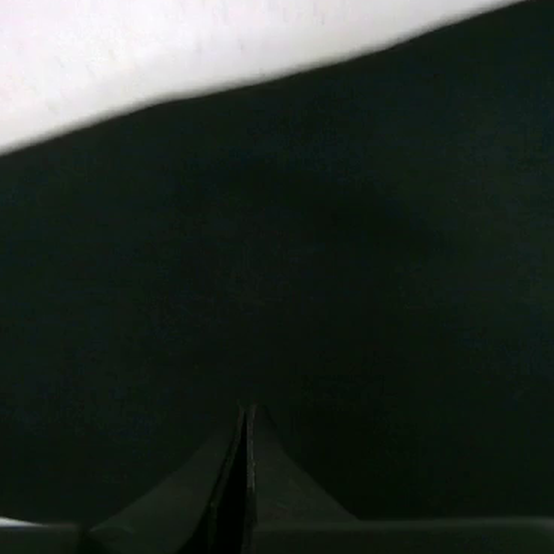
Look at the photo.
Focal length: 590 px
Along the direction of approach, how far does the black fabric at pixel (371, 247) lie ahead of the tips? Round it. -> 7cm
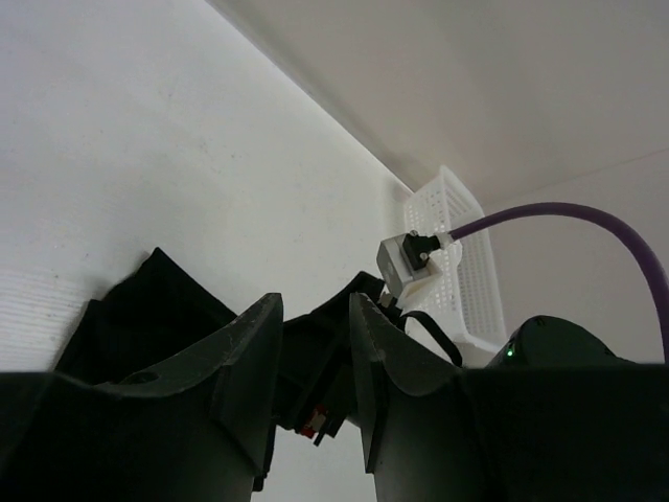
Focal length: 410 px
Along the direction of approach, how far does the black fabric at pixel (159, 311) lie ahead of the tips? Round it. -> 11cm
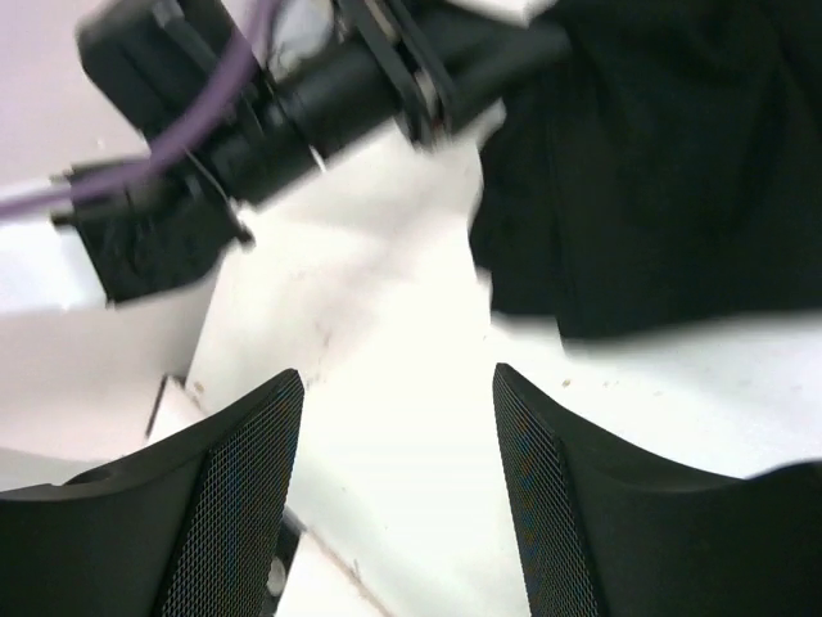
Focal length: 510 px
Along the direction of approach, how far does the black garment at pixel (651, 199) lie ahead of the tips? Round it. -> 15cm
